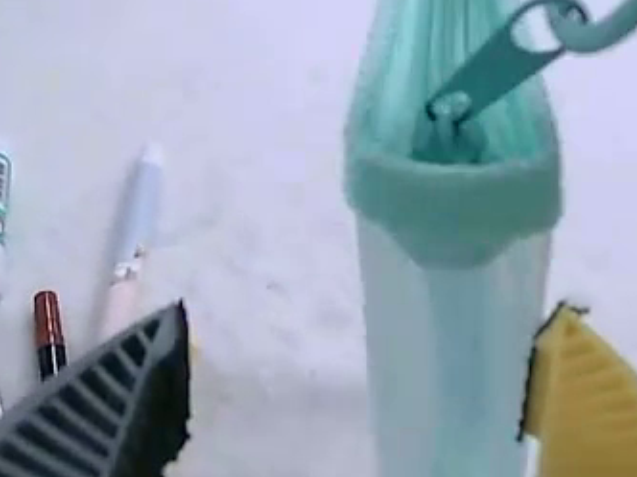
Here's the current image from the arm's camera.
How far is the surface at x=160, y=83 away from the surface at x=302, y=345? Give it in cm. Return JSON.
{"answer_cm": 16.3}
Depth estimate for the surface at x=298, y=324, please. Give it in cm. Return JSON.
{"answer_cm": 34.4}
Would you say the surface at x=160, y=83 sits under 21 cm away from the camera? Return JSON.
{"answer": false}
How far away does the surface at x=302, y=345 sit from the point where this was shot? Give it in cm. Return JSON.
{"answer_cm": 33.8}
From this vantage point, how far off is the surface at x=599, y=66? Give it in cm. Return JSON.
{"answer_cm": 47.5}
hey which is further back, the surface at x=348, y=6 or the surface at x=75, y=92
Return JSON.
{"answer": "surface at x=348, y=6"}
